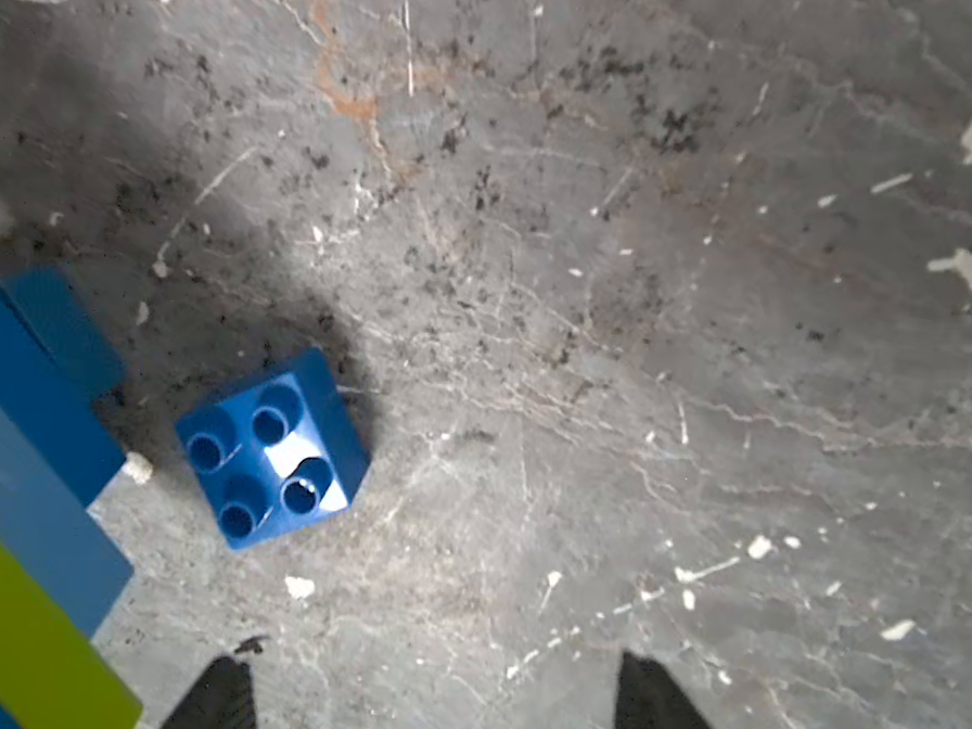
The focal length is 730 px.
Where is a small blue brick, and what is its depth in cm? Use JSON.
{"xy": [276, 451], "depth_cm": 16.1}
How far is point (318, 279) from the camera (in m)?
0.173
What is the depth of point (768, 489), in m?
0.168
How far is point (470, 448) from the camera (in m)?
0.175
